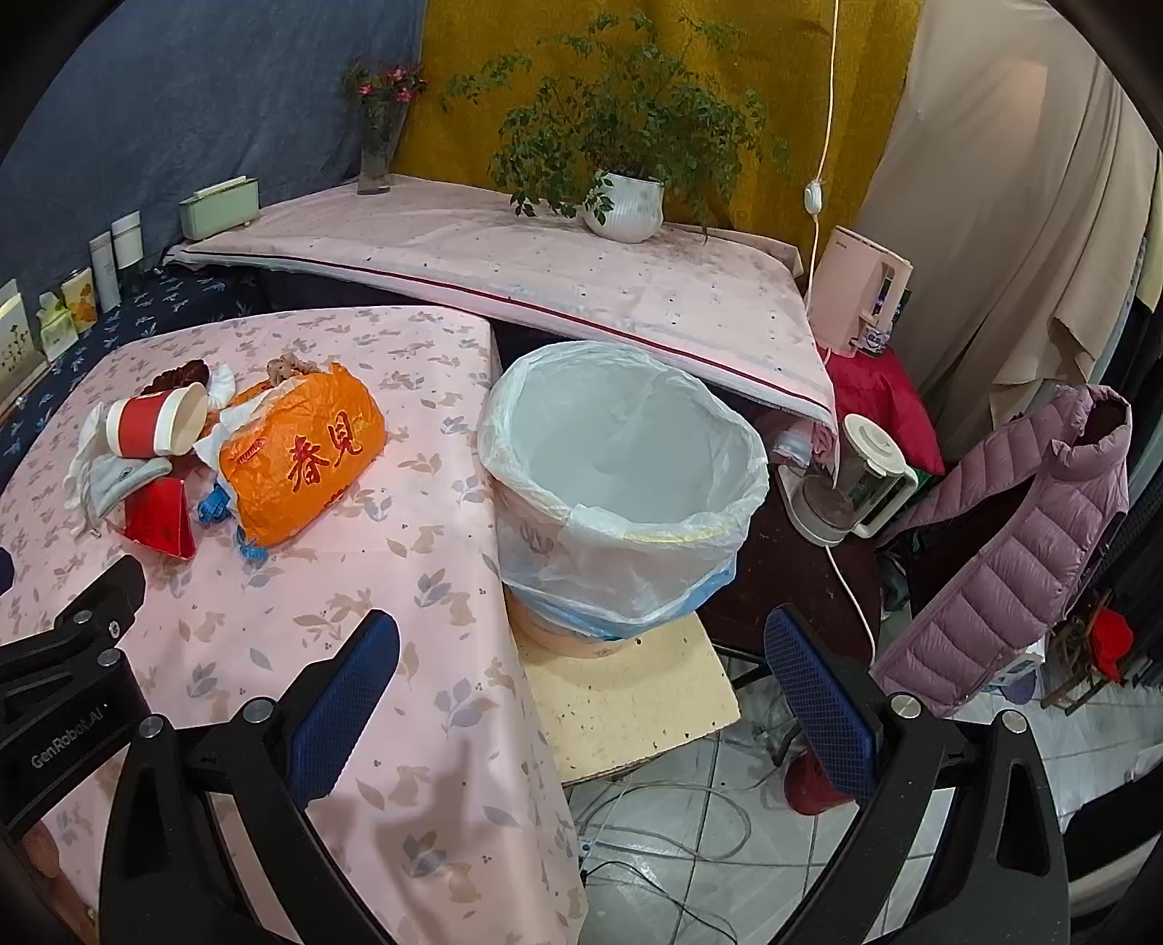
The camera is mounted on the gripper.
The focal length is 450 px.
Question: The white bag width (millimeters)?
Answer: about 210 mm

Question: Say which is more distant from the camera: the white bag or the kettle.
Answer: the kettle

